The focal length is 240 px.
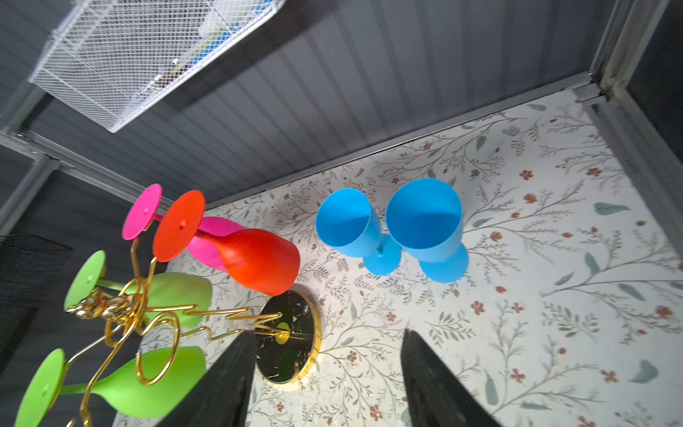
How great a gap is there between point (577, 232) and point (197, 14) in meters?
0.56

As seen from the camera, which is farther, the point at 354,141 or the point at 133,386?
the point at 354,141

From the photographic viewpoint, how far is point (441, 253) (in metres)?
0.26

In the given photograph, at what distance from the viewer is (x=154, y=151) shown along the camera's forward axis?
0.66 metres

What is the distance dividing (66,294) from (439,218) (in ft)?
3.08

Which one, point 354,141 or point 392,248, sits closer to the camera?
point 392,248

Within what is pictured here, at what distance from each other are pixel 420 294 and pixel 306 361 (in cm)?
22.4

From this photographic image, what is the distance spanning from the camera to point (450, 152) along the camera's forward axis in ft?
1.52

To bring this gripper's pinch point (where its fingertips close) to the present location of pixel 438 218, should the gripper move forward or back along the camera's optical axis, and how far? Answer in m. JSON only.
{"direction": "forward", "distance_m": 0.227}

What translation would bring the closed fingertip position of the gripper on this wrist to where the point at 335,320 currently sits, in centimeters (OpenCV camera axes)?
(1.3, 14.4, 34.9)

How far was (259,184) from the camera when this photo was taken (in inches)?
30.76

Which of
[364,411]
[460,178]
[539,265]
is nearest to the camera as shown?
[539,265]

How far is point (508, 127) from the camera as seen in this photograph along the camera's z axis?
16.77 inches

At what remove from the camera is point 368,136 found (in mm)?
579

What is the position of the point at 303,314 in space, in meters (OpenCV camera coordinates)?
(-0.048, 0.192, 0.460)

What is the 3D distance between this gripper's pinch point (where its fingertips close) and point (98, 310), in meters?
0.27

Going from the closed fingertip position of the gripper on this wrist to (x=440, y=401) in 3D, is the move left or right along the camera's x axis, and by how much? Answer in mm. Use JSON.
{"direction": "right", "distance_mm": 31}

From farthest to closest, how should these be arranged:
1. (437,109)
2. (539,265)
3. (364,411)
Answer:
1. (437,109)
2. (364,411)
3. (539,265)

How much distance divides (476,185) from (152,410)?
0.57 metres

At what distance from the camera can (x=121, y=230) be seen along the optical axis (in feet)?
2.56

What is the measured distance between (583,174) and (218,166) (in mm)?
783

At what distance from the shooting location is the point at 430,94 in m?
0.47

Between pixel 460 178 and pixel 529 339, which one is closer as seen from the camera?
pixel 529 339

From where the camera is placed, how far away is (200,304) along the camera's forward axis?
0.41 meters

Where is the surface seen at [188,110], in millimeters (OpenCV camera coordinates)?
(-317, -205, 539)

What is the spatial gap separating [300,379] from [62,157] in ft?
2.77

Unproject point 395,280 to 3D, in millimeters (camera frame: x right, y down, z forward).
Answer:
(117, 118, 418)
